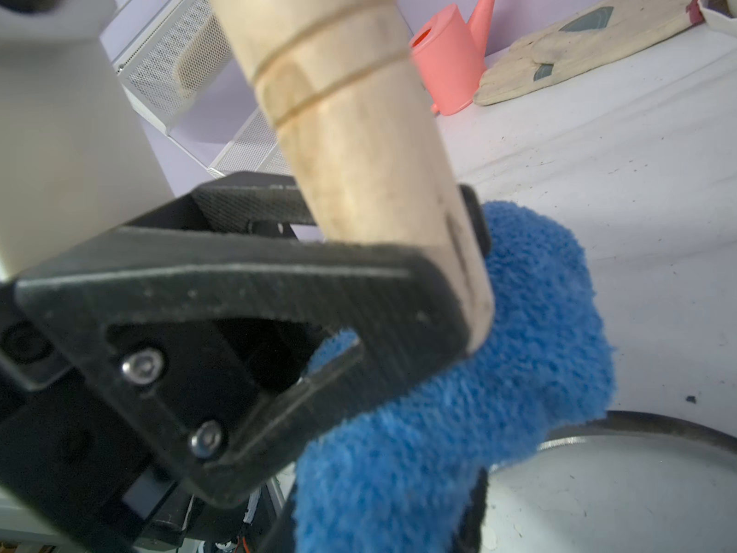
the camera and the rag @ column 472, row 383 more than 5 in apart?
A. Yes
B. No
B
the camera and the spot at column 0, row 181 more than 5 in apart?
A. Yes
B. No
B
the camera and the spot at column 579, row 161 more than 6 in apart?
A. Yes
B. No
A
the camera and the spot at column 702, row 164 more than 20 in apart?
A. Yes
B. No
B
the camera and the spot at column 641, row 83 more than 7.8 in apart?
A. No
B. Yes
B
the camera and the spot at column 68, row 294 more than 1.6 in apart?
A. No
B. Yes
B
